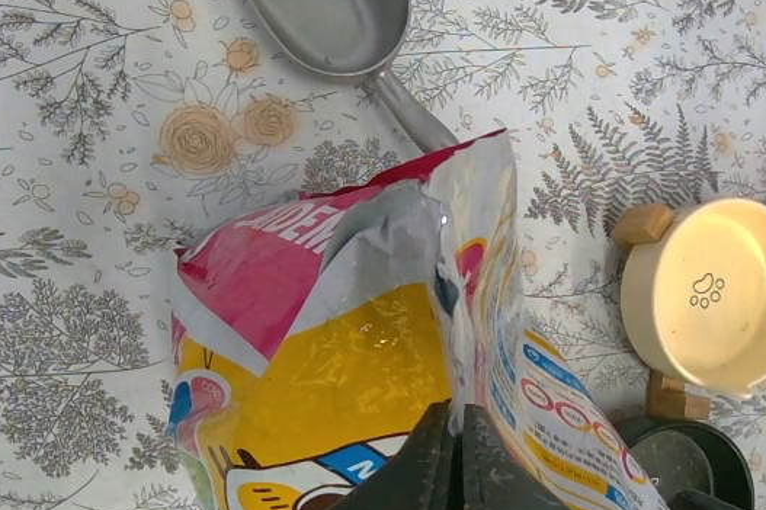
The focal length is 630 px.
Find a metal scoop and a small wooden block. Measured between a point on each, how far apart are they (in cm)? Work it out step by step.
Metal scoop: pixel (337, 22), depth ~ 37.2 cm
Small wooden block: pixel (646, 221), depth ~ 39.6 cm
Difference in the image plane ~ 22.3 cm
Depth difference = 39.6 - 37.2 = 2.4 cm
Straight-line distance = sqrt(difference in the image plane**2 + depth difference**2) = sqrt(22.3**2 + 2.4**2) = 22.4 cm
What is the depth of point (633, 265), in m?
0.414
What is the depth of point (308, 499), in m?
0.193
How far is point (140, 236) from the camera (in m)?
0.347
